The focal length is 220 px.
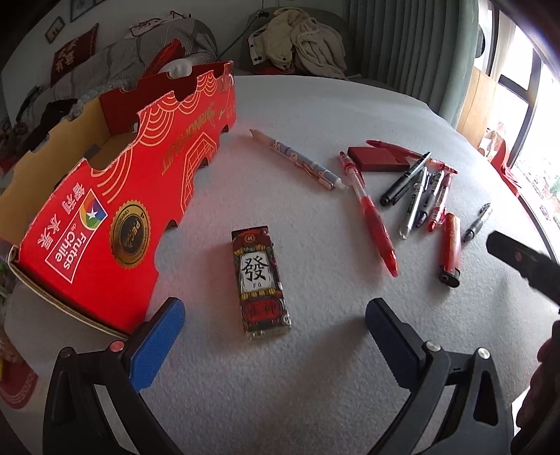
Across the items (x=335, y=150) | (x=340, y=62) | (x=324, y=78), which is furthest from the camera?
(x=340, y=62)

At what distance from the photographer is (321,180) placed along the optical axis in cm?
17.7

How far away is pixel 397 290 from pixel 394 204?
0.263 ft

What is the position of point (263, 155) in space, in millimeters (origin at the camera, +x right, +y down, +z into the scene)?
(-11, -86, 208)

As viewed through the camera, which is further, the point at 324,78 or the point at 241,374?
the point at 324,78

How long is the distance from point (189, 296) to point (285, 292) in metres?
0.057

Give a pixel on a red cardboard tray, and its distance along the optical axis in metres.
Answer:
(123, 196), 0.081 metres

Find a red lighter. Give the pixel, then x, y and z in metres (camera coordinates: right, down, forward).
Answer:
(450, 249), at (0.139, 0.007, 0.128)

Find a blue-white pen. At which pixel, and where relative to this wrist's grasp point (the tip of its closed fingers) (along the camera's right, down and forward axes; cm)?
(298, 159), offset (2.3, -10.9, 6.0)

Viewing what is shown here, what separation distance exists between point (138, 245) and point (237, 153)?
0.149 meters

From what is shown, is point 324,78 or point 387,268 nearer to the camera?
point 387,268

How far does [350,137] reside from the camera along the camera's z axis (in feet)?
0.795

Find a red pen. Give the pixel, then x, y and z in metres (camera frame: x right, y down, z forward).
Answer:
[371, 217], at (0.072, -0.016, 0.146)

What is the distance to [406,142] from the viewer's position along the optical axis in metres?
0.254

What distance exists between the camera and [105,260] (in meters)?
0.072

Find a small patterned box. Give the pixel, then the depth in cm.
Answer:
(261, 284), 11.2 cm

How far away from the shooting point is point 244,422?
2.97 inches

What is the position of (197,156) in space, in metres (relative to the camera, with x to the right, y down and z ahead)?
(-0.064, -0.070, 0.164)

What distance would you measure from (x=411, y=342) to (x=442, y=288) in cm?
8.8

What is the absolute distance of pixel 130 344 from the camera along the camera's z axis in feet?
0.209

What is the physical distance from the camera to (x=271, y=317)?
0.101 m

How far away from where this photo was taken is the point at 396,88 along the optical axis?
0.777 metres
